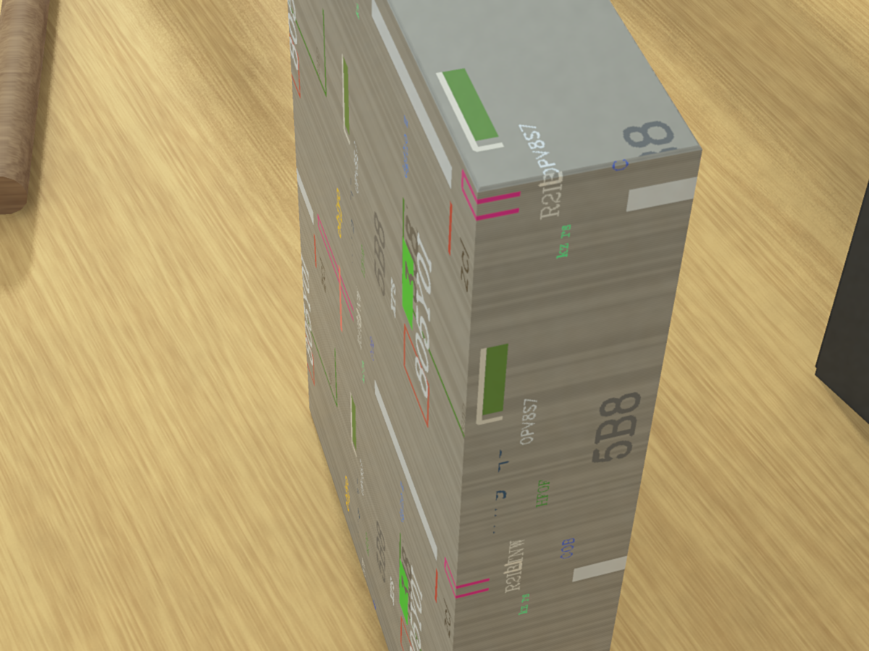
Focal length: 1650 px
Check whether the distance from the camera to the spot at (300, 330) is below 40 centimetres.

no

Tell me the depth offset from the spot at (383, 529) to the spot at (128, 259). (Unit: cm)

18.9

distance from the spot at (383, 529) to the spot at (128, 259) in cm?

25.0

Say which is nearer to the lens: the spot at (553, 603) or the spot at (292, 575).

spot at (553, 603)

How far off is the spot at (407, 626) from whoever took this picture in cm?

58.1

Work out how far the spot at (201, 505) is from the camera's viewpoint. (Unit: cm)

68.1

Calculate the distance from the spot at (300, 330) to the spot at (201, 505). (Unit: cm)

10.5

